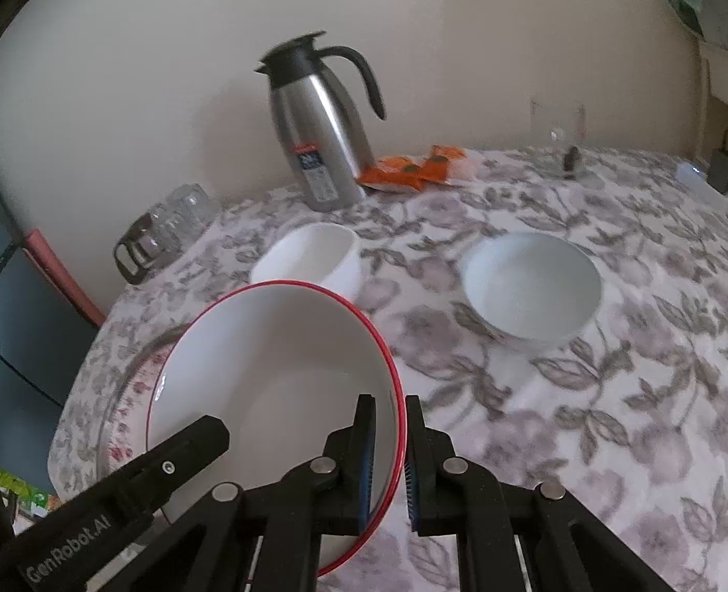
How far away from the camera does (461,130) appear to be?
51.3 cm

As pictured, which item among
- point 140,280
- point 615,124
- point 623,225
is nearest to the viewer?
point 623,225

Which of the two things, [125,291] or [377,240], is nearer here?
[377,240]

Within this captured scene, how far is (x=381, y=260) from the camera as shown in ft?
1.210

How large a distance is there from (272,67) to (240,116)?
242mm

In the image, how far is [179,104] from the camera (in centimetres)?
52.5

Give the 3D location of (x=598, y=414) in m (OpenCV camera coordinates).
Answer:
(0.175, 0.086, 0.178)

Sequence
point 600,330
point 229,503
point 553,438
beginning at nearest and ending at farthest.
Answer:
1. point 229,503
2. point 553,438
3. point 600,330

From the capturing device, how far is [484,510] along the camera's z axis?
55mm

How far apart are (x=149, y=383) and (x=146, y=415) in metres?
0.037

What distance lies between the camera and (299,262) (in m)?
0.369

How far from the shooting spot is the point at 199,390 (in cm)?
13.7

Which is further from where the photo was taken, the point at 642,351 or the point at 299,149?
the point at 299,149

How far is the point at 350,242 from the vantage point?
1.042ft

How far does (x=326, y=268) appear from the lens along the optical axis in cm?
37.9

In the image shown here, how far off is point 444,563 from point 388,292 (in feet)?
0.840

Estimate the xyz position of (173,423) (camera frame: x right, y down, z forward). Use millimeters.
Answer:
(-92, 58, 122)

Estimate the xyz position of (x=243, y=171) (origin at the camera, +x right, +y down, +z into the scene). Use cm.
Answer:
(-27.2, -28.3, 64.5)

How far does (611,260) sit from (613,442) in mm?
197

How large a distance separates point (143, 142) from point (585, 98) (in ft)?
3.200

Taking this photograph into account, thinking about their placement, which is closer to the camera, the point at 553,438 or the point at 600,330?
the point at 553,438

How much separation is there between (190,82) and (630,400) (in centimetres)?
84.9

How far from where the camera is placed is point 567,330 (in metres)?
0.211
